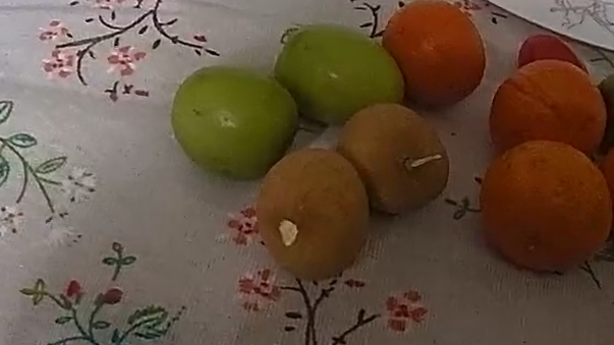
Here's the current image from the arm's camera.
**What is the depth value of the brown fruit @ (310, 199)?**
18 centimetres

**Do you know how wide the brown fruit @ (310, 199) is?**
3 centimetres

